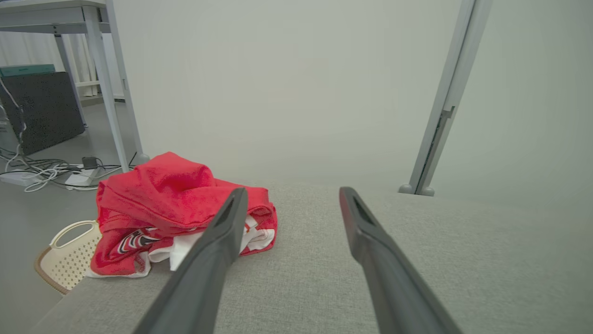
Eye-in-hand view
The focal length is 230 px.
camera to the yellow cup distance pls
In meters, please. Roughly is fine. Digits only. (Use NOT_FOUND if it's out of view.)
NOT_FOUND
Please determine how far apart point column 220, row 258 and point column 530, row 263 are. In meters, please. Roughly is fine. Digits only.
0.39
